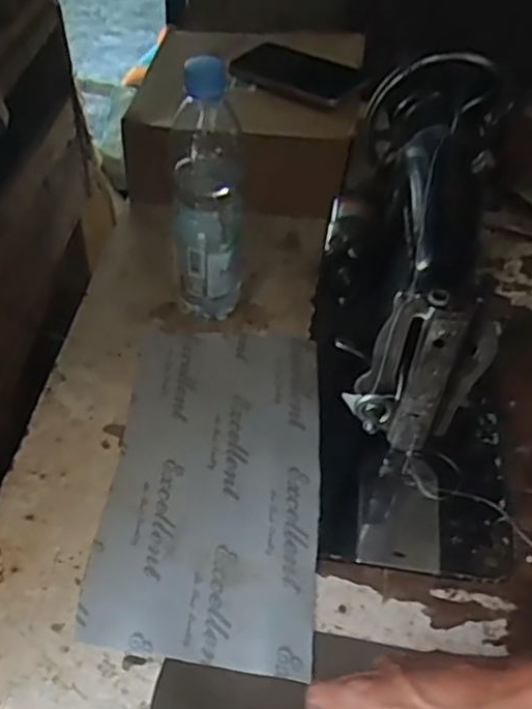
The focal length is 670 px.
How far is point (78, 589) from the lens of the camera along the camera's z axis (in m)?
0.489

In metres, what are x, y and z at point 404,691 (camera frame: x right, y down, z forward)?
(0.075, 0.181, 0.343)

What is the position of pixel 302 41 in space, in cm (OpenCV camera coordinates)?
(4.0, -38.2, 93.1)

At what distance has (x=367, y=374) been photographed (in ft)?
1.650

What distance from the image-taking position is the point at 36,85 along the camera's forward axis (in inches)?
35.82

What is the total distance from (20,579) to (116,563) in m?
0.077

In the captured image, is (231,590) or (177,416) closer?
(231,590)

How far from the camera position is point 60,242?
1052mm

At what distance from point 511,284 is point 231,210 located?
334 mm

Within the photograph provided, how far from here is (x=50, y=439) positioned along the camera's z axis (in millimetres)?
589

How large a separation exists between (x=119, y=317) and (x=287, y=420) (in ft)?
0.731

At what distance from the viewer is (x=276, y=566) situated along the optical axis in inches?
20.13

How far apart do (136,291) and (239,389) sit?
0.190 m

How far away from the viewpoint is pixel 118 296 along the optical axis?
742mm

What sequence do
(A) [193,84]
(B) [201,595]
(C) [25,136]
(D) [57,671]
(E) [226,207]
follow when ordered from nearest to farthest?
(D) [57,671], (B) [201,595], (A) [193,84], (E) [226,207], (C) [25,136]

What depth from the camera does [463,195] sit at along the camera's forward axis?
0.588m

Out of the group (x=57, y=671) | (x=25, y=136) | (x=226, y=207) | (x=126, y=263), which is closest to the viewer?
(x=57, y=671)

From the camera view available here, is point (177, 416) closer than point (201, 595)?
No

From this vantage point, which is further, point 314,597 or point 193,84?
point 193,84

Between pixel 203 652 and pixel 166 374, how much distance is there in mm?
286

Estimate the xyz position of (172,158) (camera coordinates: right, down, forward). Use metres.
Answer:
(-0.107, -0.211, 0.783)

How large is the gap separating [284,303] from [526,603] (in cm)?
37.7

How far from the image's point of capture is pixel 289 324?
714 millimetres
